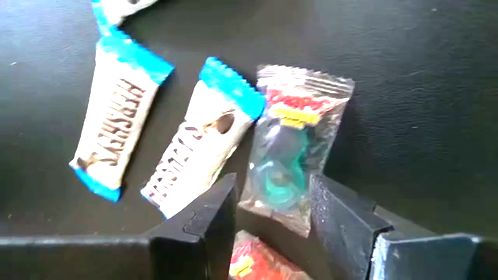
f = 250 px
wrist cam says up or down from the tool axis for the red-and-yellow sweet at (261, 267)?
down

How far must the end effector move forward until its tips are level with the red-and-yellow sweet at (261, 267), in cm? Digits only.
0.5

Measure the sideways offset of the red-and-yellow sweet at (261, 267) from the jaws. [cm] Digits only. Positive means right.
-0.6

